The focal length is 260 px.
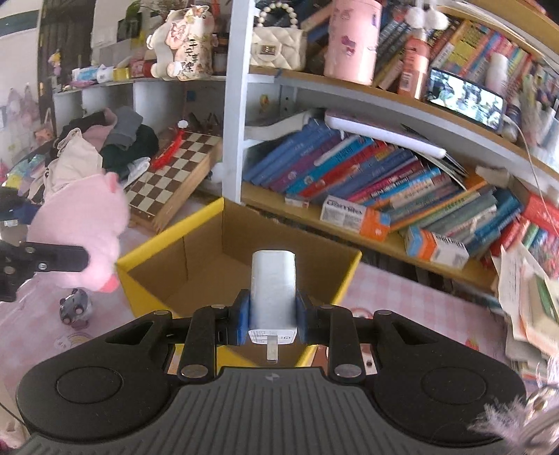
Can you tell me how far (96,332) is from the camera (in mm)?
306

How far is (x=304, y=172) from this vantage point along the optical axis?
1.883 ft

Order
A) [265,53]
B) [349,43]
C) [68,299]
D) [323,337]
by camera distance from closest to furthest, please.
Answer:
[323,337]
[68,299]
[349,43]
[265,53]

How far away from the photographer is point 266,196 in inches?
24.17

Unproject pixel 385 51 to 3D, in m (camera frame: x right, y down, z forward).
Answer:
(0.221, -0.345, 0.373)

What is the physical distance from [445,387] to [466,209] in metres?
0.551

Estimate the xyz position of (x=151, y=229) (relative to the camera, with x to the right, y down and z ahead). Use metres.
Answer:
(-0.244, -0.007, 0.501)

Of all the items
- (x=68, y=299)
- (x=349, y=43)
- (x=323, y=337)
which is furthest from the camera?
(x=349, y=43)

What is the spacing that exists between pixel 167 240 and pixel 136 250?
1.99 inches

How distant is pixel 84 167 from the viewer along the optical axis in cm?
45.6

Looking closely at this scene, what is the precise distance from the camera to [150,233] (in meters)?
0.513

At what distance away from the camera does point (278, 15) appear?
0.387m

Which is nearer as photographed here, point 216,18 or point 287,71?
point 287,71

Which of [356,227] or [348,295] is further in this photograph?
[356,227]

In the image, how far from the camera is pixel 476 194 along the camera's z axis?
16.16 inches

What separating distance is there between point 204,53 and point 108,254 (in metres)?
0.522

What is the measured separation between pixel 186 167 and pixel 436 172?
0.529 meters

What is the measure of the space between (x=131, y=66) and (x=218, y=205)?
25.04 inches

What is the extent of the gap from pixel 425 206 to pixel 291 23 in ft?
1.502

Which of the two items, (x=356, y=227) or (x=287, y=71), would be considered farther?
(x=356, y=227)

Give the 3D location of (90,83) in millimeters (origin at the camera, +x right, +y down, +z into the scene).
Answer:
(-700, -580, 712)

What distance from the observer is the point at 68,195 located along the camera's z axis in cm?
15.3

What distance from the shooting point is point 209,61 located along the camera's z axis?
0.506m
